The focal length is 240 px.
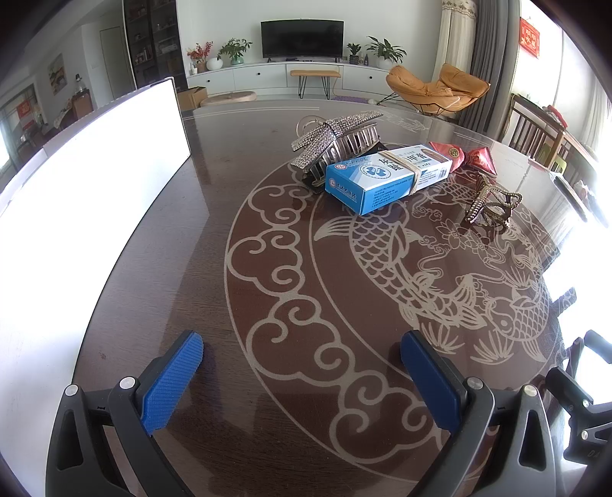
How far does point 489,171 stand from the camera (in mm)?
228

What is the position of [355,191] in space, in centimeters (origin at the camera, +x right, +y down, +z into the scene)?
(3.7, -5.0, 15.2)

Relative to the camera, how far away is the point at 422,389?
8.2 centimetres

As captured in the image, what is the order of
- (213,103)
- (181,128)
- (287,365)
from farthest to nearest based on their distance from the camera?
(213,103) → (181,128) → (287,365)

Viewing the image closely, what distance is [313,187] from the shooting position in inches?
7.40

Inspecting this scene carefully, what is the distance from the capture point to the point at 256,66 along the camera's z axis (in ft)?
6.07

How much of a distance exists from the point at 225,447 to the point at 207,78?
3.11 metres

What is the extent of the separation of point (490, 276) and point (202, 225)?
22.3 cm

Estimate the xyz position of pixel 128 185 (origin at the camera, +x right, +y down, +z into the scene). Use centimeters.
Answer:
(-14.0, -6.4, 14.6)

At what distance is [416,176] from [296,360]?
0.538ft

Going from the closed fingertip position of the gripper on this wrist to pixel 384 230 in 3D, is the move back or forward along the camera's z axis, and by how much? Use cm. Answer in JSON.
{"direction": "forward", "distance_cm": 3.1}

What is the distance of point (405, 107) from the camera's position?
1607 millimetres

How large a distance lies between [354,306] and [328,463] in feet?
0.28

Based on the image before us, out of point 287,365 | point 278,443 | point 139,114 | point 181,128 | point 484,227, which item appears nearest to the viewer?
point 278,443

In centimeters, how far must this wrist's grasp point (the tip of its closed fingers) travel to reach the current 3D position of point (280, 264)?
3.9

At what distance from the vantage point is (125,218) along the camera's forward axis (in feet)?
0.49

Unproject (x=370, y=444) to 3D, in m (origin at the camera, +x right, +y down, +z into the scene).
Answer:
(0.033, 0.084, 0.083)

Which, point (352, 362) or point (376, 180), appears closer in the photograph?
point (352, 362)

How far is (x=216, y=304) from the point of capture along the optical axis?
12.7cm

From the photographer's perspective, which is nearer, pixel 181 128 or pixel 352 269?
pixel 352 269

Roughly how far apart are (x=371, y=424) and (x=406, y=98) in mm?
2012

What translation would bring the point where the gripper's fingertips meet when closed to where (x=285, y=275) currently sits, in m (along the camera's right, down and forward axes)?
(-0.008, -0.029, 0.009)

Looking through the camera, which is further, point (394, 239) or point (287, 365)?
point (394, 239)

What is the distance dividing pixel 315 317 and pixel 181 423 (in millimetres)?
92

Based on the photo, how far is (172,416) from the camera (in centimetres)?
8.9

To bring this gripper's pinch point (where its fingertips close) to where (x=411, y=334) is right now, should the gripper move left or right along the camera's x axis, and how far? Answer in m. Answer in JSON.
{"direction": "right", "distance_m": 0.054}

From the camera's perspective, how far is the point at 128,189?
148 millimetres
